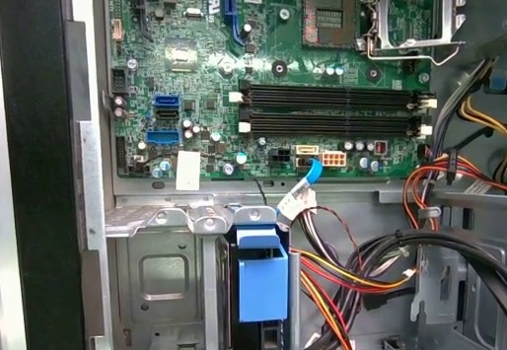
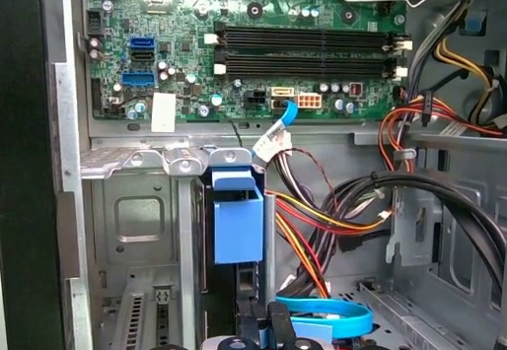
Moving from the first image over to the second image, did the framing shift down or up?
down
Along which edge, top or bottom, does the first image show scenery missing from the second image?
top
